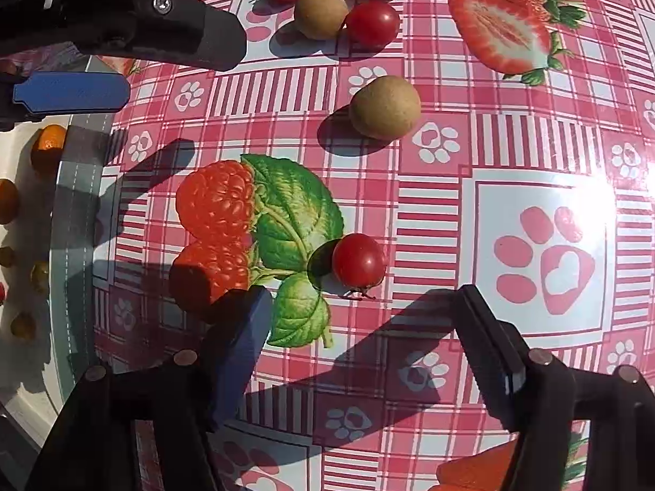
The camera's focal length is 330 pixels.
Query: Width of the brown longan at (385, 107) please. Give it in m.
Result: approximately 0.03 meters
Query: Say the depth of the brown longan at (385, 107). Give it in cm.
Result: approximately 12 centimeters
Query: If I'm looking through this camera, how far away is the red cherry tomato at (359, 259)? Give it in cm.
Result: approximately 12 centimeters
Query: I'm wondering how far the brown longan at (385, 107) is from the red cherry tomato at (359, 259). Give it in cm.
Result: approximately 6 centimeters
